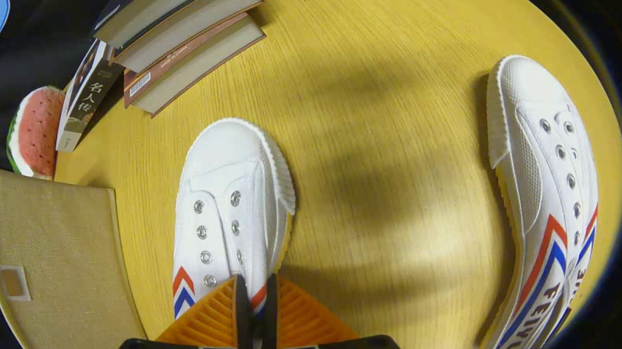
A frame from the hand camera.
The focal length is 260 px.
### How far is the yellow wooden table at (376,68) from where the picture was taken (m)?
About 0.187 metres.

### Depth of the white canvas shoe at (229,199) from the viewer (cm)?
About 15.3 centimetres.

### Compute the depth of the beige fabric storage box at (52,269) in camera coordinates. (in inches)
About 5.3 inches.

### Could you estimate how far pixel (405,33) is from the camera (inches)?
About 7.3 inches.

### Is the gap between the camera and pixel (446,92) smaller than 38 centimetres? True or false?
True.

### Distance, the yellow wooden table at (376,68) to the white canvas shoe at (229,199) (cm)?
About 16.1 centimetres.

